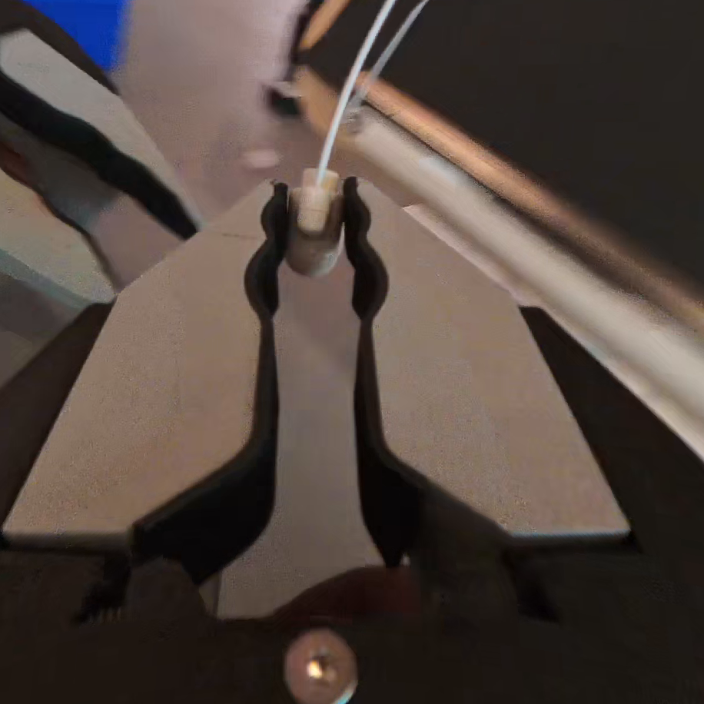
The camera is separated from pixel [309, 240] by 0.13 meters.
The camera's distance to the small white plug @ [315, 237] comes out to 0.13 meters.
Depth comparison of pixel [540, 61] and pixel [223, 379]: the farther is pixel [540, 61].
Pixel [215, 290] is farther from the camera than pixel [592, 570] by 0.03 meters.
